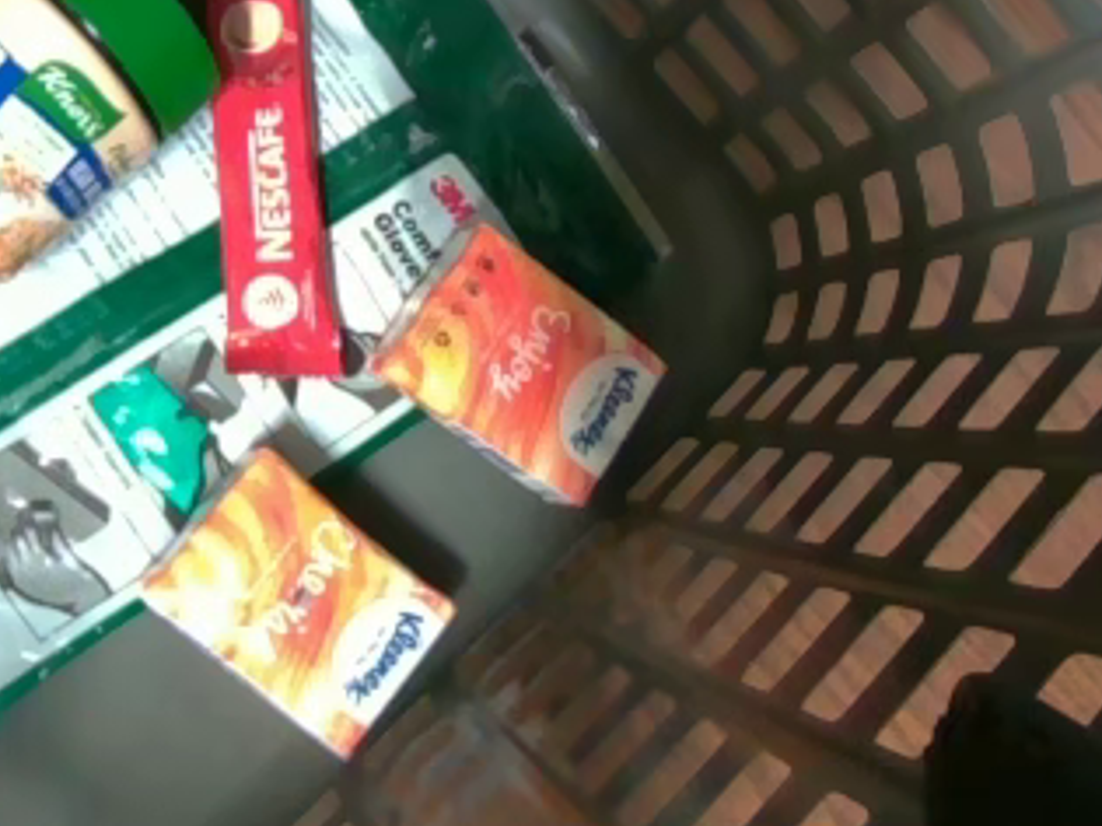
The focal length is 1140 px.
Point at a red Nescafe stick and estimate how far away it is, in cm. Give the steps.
Position in the image: (271, 120)
Endpoints: (215, 131), (316, 124)
Apparent span = sqrt((316 - 215)^2 + (131 - 124)^2) = 101 px
Real span ≈ 3.0 cm
Depth = focal length * real span / apparent span = 1140 * 3.0 / 101 = 33.9 cm
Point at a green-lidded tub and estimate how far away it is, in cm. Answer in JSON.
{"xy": [22, 82], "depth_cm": 27.4}
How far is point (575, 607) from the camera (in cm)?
31.0
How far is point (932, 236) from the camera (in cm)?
30.2
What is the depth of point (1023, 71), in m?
0.263
